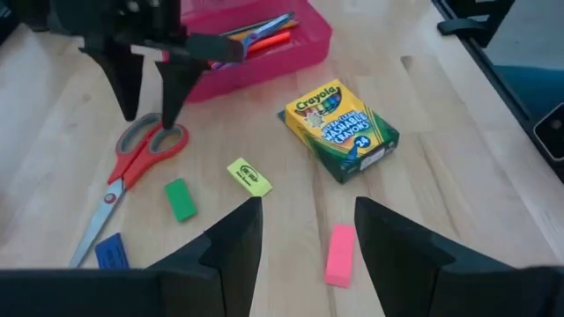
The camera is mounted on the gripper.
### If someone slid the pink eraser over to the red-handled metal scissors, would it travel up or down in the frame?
up

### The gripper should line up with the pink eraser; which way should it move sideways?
right

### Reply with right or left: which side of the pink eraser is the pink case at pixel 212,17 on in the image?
left

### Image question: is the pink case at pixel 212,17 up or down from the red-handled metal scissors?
up

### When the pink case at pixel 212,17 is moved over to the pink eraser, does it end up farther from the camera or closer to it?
closer

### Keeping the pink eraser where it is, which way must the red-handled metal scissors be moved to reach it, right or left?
right

